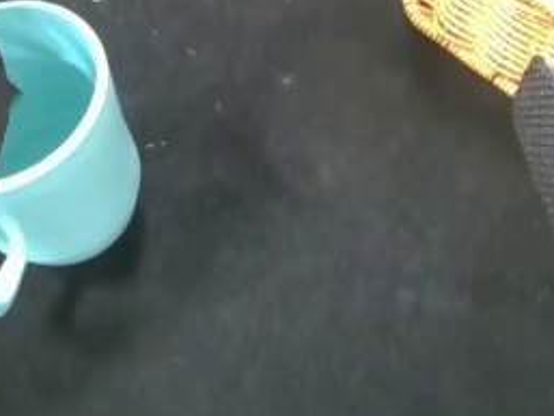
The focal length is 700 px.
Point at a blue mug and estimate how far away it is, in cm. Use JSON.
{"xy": [67, 177], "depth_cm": 24.1}
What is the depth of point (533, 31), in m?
0.29
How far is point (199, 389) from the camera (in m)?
0.28
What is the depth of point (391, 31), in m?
0.35
